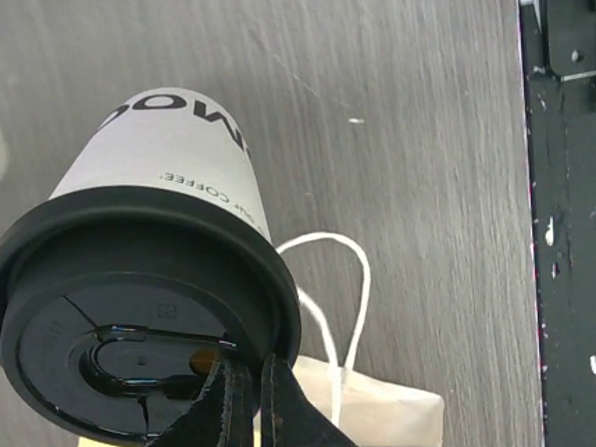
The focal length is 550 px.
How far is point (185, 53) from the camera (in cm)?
34.1
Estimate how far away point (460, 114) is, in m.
0.322
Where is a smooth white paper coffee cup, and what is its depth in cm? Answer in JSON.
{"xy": [171, 138], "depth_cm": 16.2}
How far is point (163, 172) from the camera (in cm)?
14.0
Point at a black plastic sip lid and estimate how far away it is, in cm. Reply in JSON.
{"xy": [118, 289], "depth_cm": 12.6}
